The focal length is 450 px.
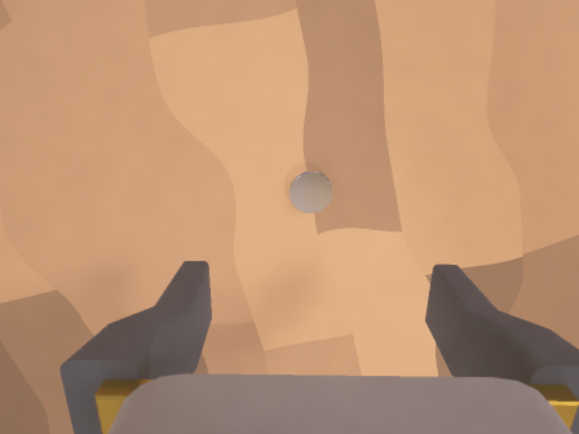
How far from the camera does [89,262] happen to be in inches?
7.73

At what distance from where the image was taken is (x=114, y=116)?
0.176 m

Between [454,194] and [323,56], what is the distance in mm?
83

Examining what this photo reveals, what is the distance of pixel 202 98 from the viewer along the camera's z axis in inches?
6.95

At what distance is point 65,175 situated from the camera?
0.182 metres

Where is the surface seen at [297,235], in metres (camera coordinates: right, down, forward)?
(0.004, 0.009, 0.202)

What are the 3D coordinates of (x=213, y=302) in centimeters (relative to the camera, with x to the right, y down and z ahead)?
(-3.5, 4.0, 21.0)

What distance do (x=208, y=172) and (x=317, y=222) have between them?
0.051 metres

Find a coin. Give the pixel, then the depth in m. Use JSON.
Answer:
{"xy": [310, 191], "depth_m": 0.193}

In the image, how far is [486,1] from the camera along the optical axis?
0.174 metres

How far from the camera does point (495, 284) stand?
222 mm

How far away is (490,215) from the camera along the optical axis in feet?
0.681

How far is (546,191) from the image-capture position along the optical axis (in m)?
0.206
